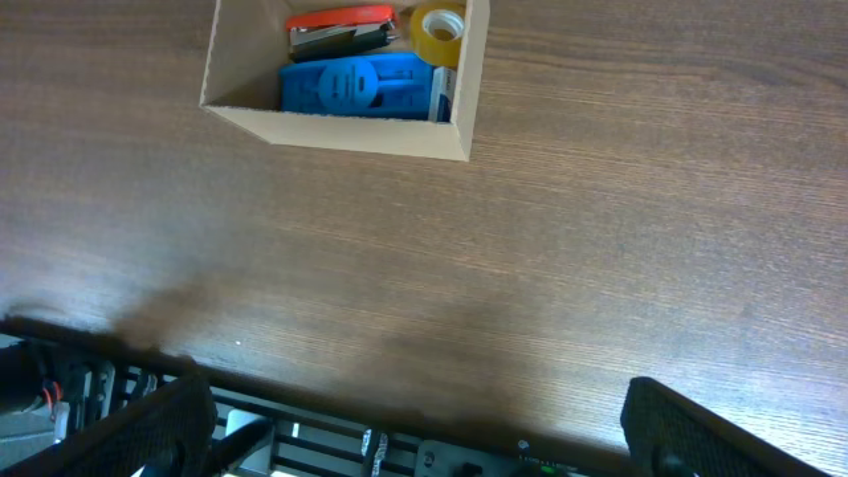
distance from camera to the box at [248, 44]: 0.360 meters
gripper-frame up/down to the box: up 0.070 meters
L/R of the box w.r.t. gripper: left
